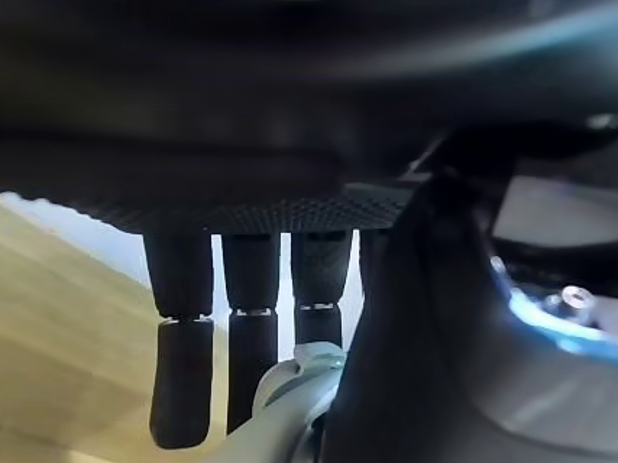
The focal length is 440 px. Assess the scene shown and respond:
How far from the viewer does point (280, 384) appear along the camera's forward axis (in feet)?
0.420

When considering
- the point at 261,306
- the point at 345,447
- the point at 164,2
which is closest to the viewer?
the point at 164,2

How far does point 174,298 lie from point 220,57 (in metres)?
0.112

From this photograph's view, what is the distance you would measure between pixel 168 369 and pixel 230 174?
0.348ft

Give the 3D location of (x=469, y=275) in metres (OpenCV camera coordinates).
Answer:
(0.020, 0.006, 0.055)

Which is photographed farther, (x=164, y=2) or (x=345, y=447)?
(x=345, y=447)

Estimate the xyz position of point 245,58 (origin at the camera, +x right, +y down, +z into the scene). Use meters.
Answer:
(-0.007, -0.018, 0.048)

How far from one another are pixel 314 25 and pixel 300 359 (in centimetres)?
11.0

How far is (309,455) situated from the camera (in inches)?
3.20

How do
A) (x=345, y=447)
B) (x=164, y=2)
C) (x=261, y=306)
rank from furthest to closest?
1. (x=261, y=306)
2. (x=345, y=447)
3. (x=164, y=2)

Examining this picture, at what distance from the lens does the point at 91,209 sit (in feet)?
0.235

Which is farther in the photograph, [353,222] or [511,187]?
[353,222]

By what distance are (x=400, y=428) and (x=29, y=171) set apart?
61 mm

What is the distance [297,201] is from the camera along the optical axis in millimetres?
70

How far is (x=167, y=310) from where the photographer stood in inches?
5.77

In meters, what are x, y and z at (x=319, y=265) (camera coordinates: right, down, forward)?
(0.003, 0.012, 0.152)

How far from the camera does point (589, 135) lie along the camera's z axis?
2.21 inches

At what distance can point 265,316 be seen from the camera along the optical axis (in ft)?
0.522

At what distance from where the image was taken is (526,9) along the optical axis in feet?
0.148

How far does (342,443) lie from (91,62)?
0.062m

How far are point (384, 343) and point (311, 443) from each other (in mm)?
35

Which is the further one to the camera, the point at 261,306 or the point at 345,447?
the point at 261,306

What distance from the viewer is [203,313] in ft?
0.499
